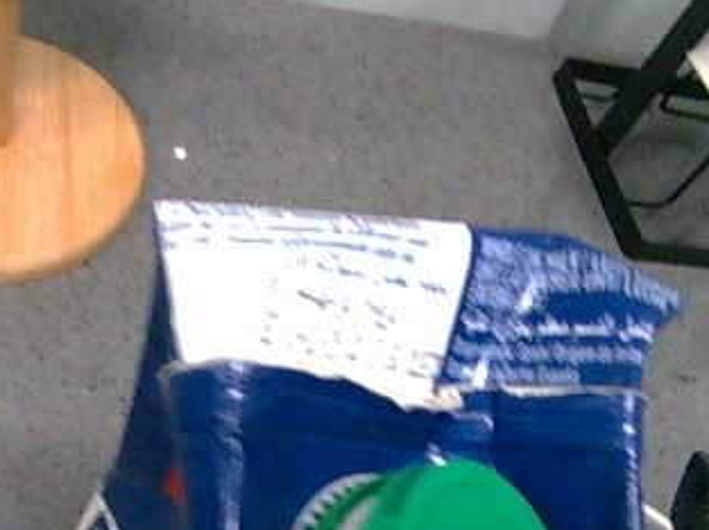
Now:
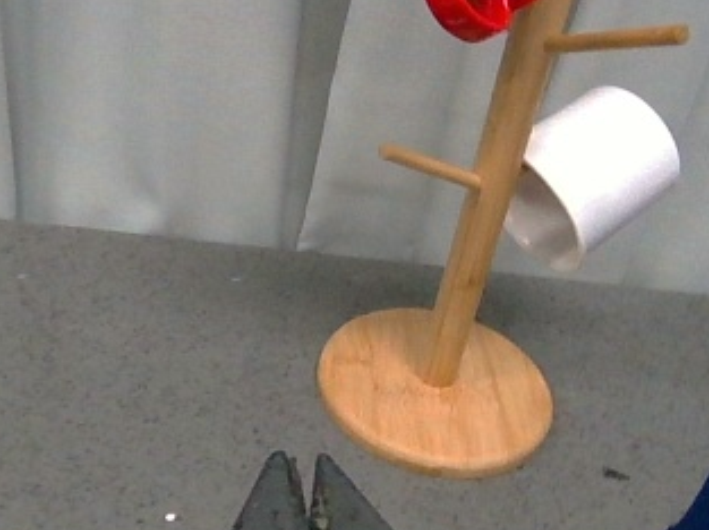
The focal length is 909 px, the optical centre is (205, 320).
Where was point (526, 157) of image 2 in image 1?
out of view
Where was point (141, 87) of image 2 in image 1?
out of view
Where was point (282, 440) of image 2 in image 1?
out of view
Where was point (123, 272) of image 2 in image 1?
out of view
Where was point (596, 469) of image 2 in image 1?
hidden
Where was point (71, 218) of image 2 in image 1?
out of view
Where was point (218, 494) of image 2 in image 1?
out of view
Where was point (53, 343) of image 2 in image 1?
out of view
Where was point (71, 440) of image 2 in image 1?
out of view
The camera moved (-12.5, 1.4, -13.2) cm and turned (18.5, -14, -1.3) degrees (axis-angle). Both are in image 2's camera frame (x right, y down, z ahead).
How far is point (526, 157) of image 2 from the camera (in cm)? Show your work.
Match in image 1: out of view, so can't triangulate
Depth ≈ 42.1 cm
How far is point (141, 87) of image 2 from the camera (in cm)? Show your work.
Match in image 1: out of view, so can't triangulate
Depth ≈ 56.8 cm
